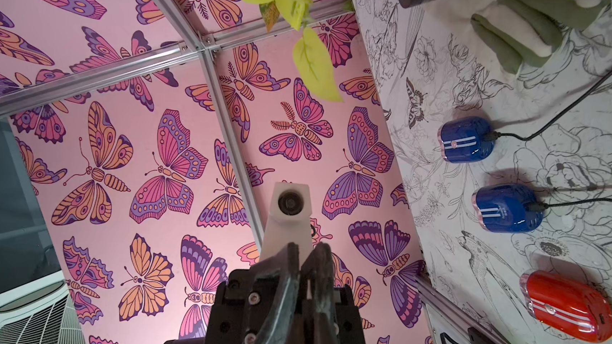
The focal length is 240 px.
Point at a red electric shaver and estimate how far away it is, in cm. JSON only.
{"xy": [568, 306], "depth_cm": 23.7}
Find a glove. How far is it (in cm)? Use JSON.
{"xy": [529, 24], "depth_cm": 21.4}
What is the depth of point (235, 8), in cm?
57.4
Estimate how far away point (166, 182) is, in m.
0.665
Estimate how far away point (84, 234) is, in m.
0.667
